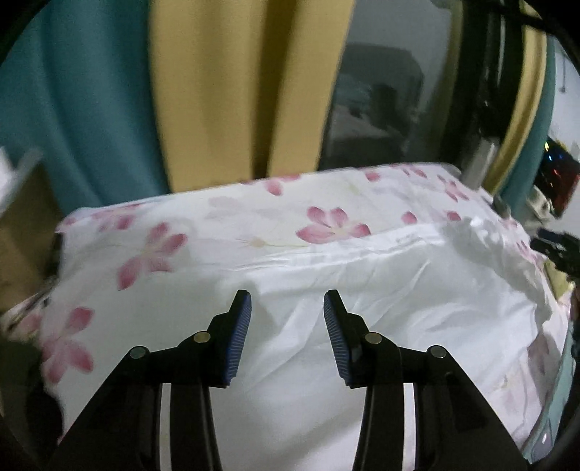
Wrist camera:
Does the gap between the lens and the white garment at pixel (x=380, y=289) exceed 500mm? If it isn't there, say missing.
no
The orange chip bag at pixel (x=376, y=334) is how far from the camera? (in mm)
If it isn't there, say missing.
missing
